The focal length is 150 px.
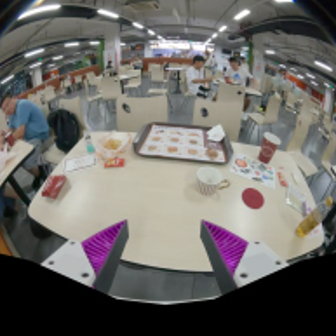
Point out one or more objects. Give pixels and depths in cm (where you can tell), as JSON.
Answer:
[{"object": "round red coaster", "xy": [253, 197], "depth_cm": 46.2}, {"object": "white mug", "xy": [209, 181]}, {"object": "flat rectangular tray", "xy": [181, 141], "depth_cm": 68.9}, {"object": "green plastic bottle", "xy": [91, 149], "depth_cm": 61.1}, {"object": "pale round table", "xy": [154, 208], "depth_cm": 43.7}]

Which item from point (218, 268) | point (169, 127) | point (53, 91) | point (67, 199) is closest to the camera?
point (218, 268)

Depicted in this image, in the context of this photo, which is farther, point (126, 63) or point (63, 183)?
point (126, 63)

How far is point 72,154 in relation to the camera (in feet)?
2.05

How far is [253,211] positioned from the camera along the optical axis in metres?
0.42

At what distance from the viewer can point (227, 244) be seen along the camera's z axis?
0.10 m

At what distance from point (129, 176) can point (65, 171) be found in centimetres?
29.8

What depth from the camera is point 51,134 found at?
49.35 inches

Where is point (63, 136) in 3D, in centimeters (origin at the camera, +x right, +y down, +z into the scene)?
(-90.4, -26.9, 106.8)

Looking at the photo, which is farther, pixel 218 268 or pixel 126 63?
pixel 126 63

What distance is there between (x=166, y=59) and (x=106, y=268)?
284.90 inches

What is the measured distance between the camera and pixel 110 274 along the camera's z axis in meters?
0.08

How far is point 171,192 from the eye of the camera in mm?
483

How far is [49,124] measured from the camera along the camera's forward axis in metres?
0.99

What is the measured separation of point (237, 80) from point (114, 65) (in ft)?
18.01

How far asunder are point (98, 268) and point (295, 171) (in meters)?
0.85

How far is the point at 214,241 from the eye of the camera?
10.4 cm

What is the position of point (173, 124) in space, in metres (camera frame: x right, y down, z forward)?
(0.028, -0.236, 0.802)
